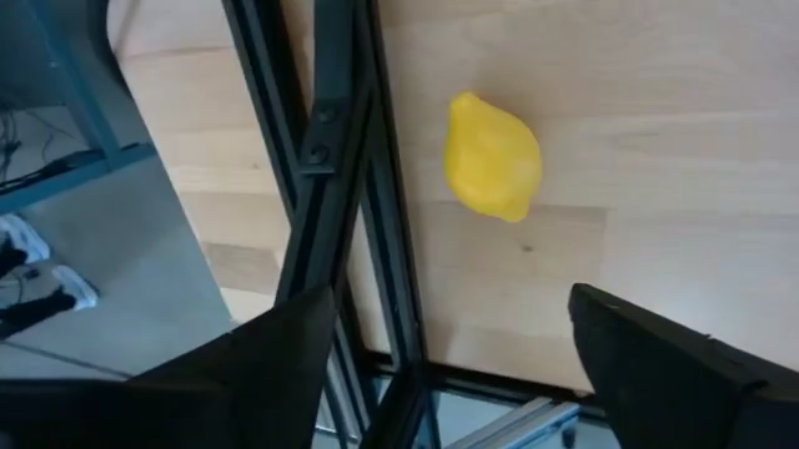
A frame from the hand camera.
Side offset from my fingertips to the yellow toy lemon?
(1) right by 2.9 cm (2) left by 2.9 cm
1
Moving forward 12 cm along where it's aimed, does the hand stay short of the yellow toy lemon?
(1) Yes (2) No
2
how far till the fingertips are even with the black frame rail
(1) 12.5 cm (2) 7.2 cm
2
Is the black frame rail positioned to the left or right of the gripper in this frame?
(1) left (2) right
1
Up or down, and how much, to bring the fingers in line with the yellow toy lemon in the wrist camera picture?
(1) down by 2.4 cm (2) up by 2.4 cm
2
